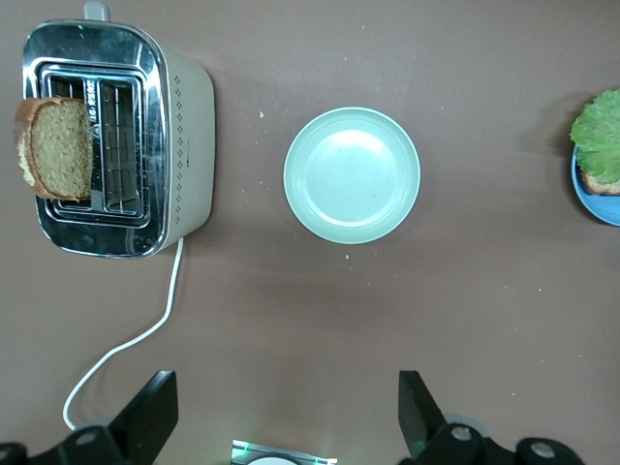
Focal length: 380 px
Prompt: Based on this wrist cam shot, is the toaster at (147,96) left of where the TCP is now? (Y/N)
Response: Y

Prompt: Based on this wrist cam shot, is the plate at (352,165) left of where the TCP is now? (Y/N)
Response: N

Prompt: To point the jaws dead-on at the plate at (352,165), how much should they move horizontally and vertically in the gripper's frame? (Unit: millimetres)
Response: right: 68 mm; up: 134 mm

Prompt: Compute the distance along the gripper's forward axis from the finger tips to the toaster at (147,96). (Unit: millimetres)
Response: 236 mm

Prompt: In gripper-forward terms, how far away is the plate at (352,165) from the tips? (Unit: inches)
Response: 16.2 in

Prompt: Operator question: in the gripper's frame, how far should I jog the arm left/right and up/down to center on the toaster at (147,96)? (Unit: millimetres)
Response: left: 160 mm; up: 187 mm

